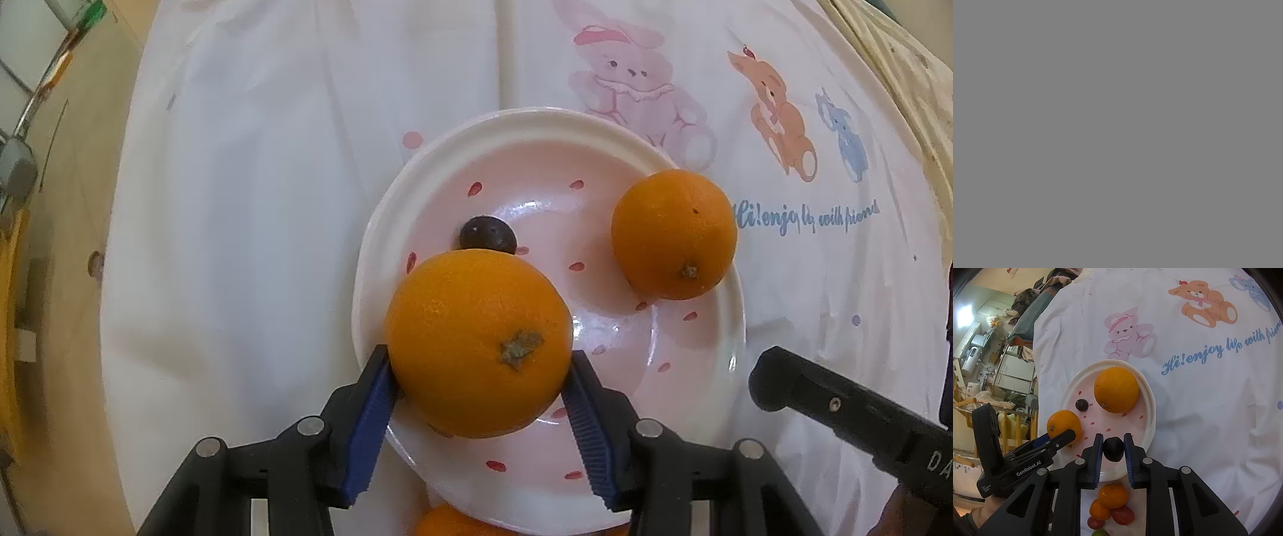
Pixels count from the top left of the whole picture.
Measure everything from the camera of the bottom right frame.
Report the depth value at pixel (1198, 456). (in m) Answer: 0.107 m
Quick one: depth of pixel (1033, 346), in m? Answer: 0.370 m
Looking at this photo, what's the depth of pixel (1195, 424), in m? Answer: 0.118 m
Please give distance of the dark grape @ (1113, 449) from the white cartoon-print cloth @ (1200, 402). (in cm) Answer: 10.7 cm
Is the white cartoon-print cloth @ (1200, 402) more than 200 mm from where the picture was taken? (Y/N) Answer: N
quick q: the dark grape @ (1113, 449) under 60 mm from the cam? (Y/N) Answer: N
